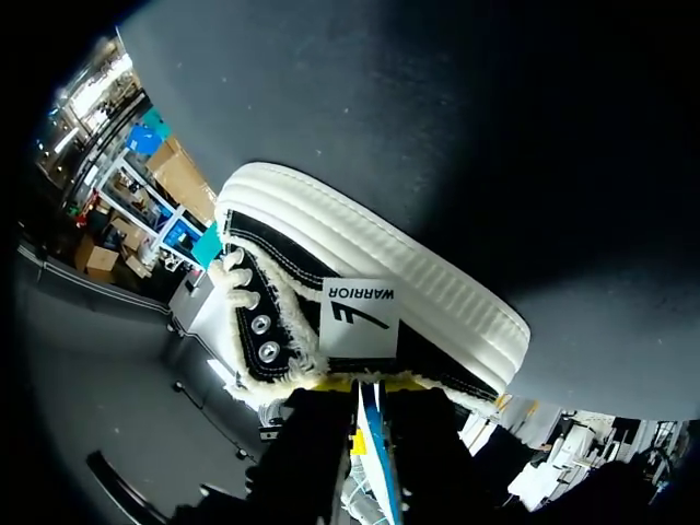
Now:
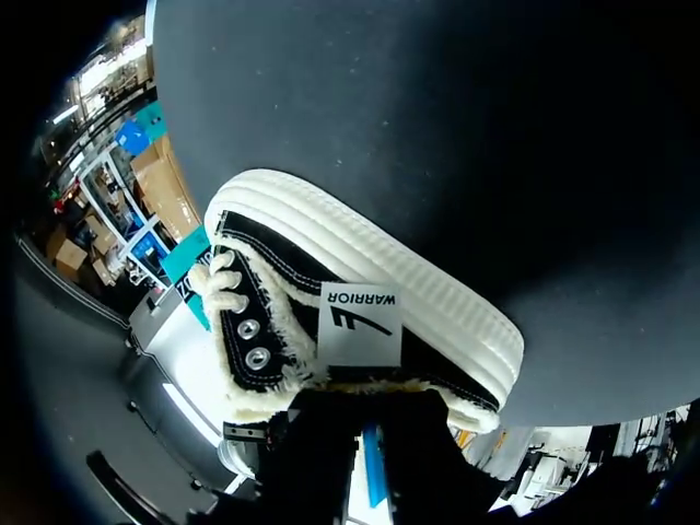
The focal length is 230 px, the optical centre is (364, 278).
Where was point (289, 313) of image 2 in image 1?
[295, 308]
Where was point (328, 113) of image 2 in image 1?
[299, 109]
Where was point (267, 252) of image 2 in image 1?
[271, 249]
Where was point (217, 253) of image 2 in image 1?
[228, 251]
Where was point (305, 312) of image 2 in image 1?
[310, 306]
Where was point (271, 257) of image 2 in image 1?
[276, 254]
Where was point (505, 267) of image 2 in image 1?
[509, 261]
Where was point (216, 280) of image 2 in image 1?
[229, 278]
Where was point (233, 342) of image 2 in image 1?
[248, 338]
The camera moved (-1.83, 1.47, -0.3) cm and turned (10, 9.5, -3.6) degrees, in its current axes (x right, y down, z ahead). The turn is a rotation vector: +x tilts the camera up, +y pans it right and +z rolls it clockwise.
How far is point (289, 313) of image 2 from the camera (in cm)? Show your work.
Match in image 1: (295, 308)
Lens distortion: small
Corrected for the turn = (295, 308) rotated by (-10, -9.5, 3.6) degrees = (244, 348)
Disparity in x = 244 − 289 = -45 px
Pixels from centre = 244 − 364 = -120 px
Depth = (focal length × move right − pixels from centre × move ahead) / disparity = (230 × (-1.83) − (-120) × (-0.3)) / (-45) = (-420.9 − 36) / (-45) = -456.9 / (-45) = 10.2 cm
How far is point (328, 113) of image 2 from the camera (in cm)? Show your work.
Match in image 1: (299, 109)
Lens distortion: too large to triangulate
Depth ≈ 7.8 cm
